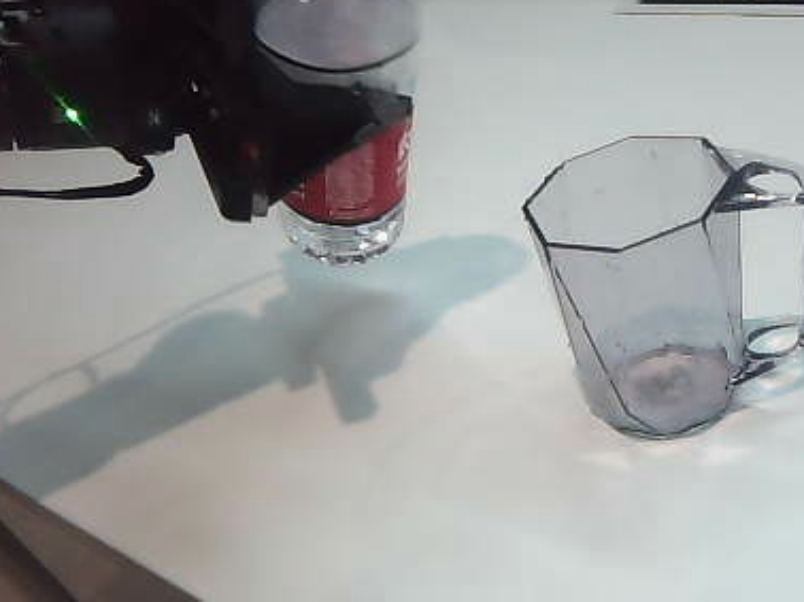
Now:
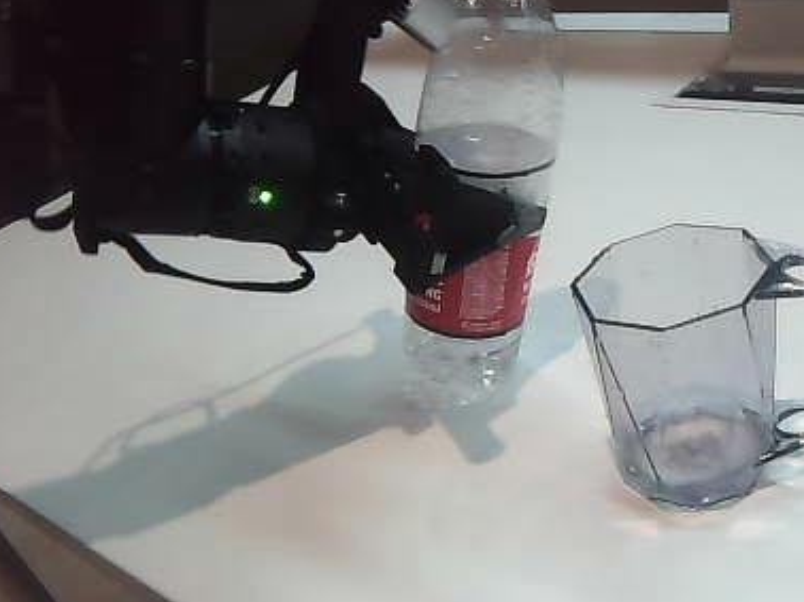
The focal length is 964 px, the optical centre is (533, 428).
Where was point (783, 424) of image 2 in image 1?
[753, 344]
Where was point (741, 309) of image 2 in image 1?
[700, 224]
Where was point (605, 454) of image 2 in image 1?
[568, 386]
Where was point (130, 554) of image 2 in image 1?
[87, 513]
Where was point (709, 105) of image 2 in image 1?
[672, 9]
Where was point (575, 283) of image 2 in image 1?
[527, 205]
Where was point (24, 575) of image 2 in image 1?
[2, 535]
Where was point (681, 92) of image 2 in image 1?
out of view
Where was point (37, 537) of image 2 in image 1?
out of view
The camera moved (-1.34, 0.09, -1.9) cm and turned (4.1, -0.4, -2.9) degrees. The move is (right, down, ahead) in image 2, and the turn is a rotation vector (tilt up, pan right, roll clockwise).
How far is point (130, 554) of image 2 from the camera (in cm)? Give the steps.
Match in image 1: (87, 513)
Lens distortion: small
With the camera's turn undone = (87, 513) rotated by (-4.1, 0.4, 2.9) degrees = (86, 560)
Shift in x = 86 - 130 = -44 px
Pixels from centre = 86 - 533 = -447 px
Depth = (focal length · move right - pixels from centre · move ahead) / shift = (964 · (-1.34) - (-447) · (-1.9)) / (-44) = (-1291.76 - 849.3) / (-44) = -2141.06 / (-44) = 48.7 cm
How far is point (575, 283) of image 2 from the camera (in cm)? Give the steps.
Match in image 1: (527, 205)
Lens distortion: small
With the camera's turn undone = (527, 205) rotated by (-4.1, 0.4, 2.9) degrees = (543, 277)
Shift in x = 543 - 575 = -32 px
Pixels from centre = 543 - 533 = 10 px
Depth = (focal length · move right - pixels from centre · move ahead) / shift = (964 · (-1.34) - 10 · (-1.9)) / (-32) = (-1291.76 - (-19)) / (-32) = -1272.76 / (-32) = 39.8 cm
